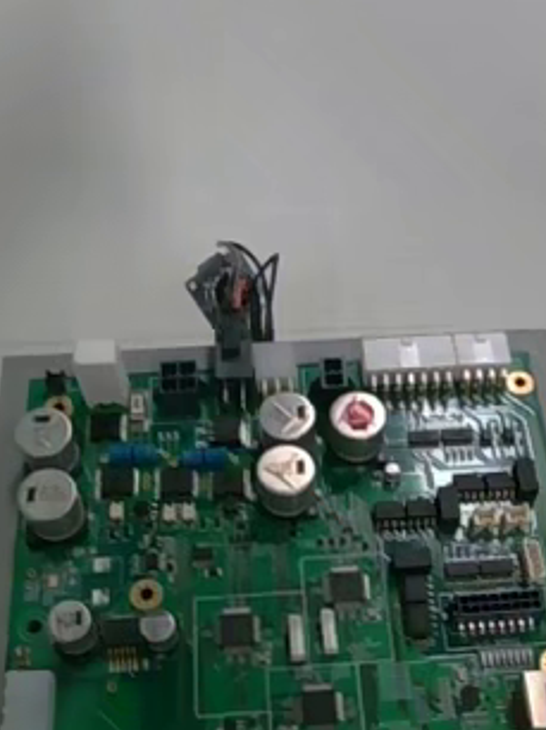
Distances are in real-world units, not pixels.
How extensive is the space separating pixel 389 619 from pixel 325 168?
1.242 ft

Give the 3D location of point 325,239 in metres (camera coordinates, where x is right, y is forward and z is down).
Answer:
(0.031, 0.556, -0.071)

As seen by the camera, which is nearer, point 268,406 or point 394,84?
point 268,406

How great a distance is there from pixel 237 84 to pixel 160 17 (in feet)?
0.297

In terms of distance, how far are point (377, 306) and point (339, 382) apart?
0.223m

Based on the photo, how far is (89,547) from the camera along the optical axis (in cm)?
28.5

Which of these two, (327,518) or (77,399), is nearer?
(327,518)

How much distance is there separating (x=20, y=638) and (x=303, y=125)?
42.9 cm

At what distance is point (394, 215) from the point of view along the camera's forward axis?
1.861 ft

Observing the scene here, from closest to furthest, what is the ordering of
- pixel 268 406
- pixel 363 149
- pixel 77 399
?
pixel 268 406 → pixel 77 399 → pixel 363 149

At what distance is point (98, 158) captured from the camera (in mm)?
603

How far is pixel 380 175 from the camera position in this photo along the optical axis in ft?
1.929

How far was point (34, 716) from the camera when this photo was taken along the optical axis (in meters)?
0.248

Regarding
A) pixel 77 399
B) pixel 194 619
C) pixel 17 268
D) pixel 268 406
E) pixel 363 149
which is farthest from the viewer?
pixel 363 149

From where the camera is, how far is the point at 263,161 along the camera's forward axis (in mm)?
599

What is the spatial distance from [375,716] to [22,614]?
0.107 metres

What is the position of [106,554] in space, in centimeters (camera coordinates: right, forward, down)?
(-5.1, 28.4, 5.8)

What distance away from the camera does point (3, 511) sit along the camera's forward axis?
292mm

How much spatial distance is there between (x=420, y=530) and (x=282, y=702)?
6.8 centimetres

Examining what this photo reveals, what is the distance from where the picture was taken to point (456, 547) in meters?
0.276

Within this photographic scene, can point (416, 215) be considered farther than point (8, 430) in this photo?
Yes

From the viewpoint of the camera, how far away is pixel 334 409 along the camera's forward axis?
0.960ft

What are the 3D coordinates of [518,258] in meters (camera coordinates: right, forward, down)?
(0.141, 0.544, -0.060)
